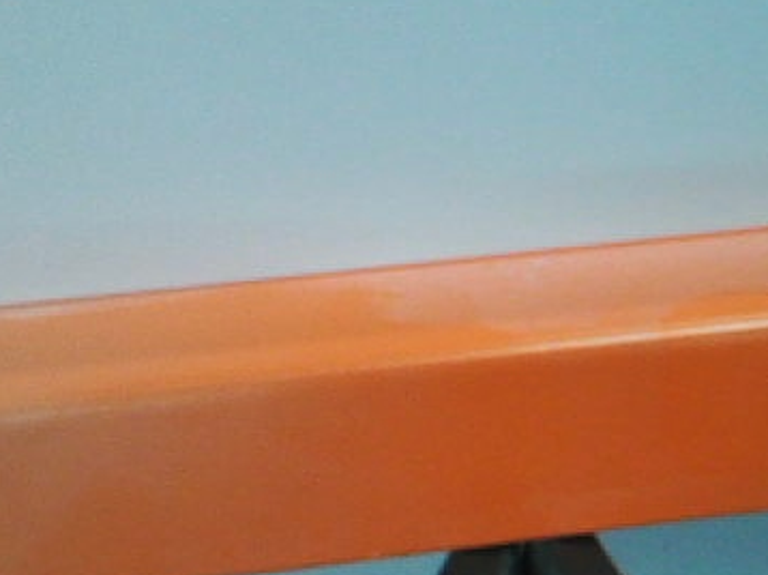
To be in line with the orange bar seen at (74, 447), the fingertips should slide 0.045 m to the left.
